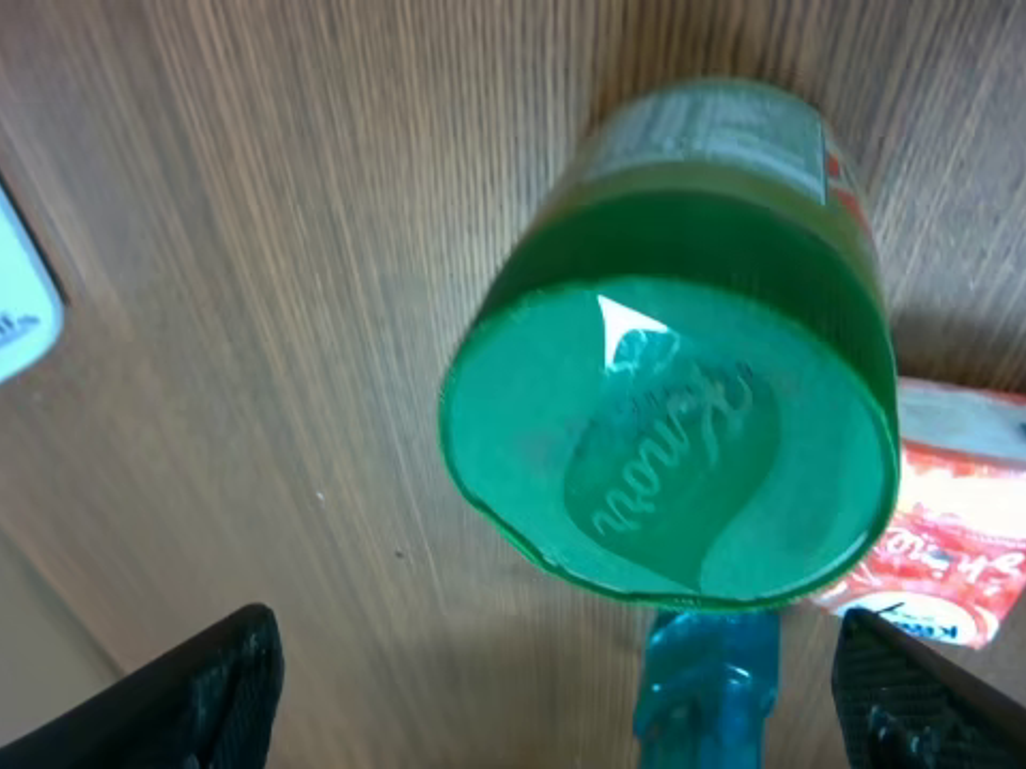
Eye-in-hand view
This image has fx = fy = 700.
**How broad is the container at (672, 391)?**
About 56mm.

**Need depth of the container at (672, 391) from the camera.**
About 88mm.

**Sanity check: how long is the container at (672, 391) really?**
About 94mm.

